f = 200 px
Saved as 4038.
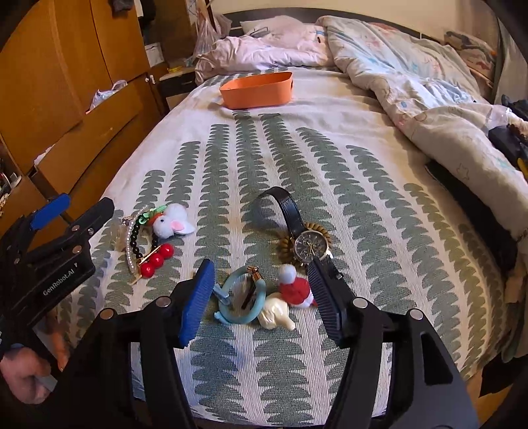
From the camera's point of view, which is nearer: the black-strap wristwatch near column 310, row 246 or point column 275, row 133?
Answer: the black-strap wristwatch near column 310, row 246
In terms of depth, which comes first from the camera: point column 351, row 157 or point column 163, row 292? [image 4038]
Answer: point column 163, row 292
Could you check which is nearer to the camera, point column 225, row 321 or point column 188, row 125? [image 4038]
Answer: point column 225, row 321
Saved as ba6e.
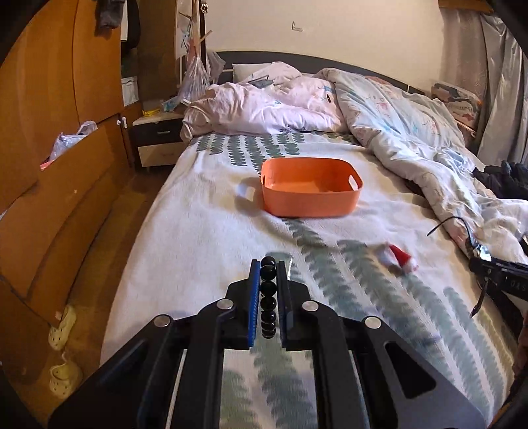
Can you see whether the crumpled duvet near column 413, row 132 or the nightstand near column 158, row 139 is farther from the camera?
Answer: the nightstand
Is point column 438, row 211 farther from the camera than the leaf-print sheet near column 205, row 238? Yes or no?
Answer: yes
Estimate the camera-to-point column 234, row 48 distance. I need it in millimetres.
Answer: about 1123 mm
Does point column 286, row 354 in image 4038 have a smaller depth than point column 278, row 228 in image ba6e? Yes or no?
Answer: yes
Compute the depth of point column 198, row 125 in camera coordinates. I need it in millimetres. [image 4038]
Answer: about 466 mm
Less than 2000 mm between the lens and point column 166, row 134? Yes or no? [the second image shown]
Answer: yes
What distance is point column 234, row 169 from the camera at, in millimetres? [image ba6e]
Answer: about 516 mm
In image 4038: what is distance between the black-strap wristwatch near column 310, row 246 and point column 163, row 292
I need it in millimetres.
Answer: about 174 mm
